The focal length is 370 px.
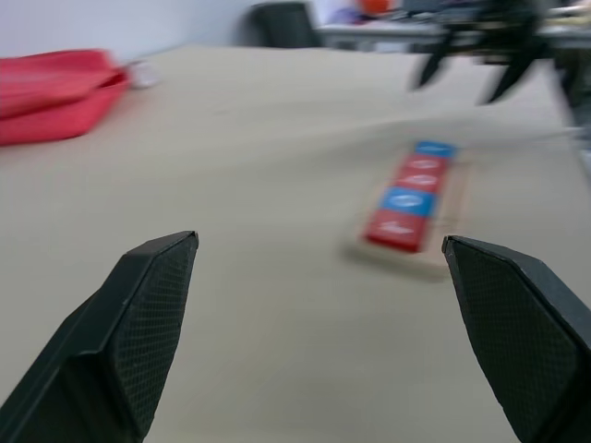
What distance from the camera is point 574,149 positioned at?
0.311m

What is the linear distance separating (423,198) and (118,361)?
212mm

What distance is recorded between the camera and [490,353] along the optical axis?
78mm

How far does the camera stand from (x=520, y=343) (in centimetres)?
6.8

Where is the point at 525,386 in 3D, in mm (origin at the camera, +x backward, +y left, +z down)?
(-66, -43, 30)

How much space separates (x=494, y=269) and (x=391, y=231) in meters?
0.129

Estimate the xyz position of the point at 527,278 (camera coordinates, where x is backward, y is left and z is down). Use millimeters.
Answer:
(-68, -44, 10)

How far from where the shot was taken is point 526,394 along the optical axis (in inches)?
2.59

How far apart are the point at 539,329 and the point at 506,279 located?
12 millimetres

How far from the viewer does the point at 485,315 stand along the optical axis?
0.264ft

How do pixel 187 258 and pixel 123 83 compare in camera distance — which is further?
pixel 123 83

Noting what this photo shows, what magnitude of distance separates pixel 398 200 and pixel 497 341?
0.537 feet

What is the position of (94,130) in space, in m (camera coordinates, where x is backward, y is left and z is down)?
(-0.420, 0.234, -0.109)

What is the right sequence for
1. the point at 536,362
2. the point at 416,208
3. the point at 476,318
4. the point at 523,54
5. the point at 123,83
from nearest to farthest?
1. the point at 536,362
2. the point at 476,318
3. the point at 416,208
4. the point at 523,54
5. the point at 123,83

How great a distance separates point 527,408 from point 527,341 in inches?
0.48

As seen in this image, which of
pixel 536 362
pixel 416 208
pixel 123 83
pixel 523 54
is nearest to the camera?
pixel 536 362

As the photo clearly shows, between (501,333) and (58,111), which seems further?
(58,111)

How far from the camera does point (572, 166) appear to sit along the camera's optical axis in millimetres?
284

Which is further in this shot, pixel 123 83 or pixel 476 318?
pixel 123 83

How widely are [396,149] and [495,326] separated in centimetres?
26.6

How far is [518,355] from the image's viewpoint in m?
0.068

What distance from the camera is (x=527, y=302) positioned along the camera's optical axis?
6.6 centimetres

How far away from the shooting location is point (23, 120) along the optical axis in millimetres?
372
